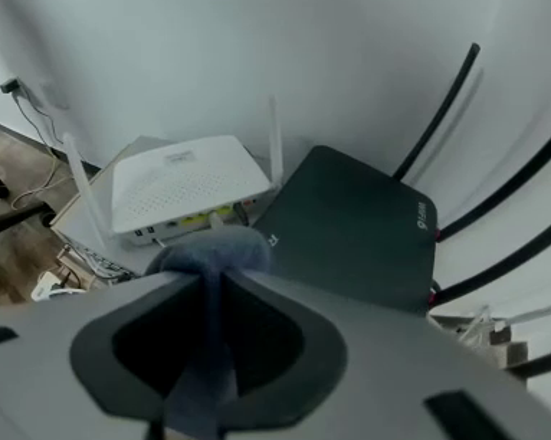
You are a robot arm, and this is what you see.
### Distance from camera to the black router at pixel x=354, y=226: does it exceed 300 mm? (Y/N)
N

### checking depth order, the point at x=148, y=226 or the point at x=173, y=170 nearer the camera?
Should be the point at x=148, y=226.

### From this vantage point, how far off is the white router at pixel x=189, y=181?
226 mm from the camera.

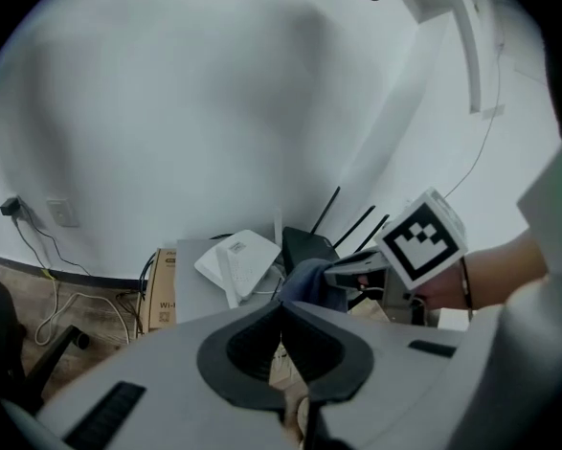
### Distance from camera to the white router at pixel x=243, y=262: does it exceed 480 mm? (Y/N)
N

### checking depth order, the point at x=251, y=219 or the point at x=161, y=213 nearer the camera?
Should be the point at x=161, y=213.

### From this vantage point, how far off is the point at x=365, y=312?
876 mm from the camera.

